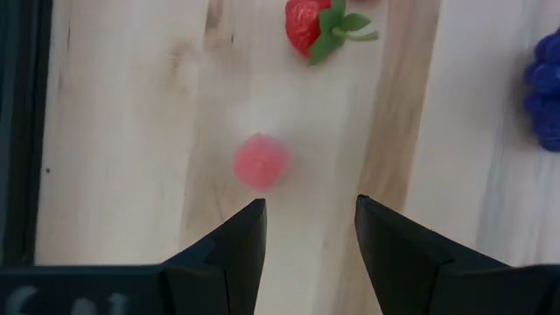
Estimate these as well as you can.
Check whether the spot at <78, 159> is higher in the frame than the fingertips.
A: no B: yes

B

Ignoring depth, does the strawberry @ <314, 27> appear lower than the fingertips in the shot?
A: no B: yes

A

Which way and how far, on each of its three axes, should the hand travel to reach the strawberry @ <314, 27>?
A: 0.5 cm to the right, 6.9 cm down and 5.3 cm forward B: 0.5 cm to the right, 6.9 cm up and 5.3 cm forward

B

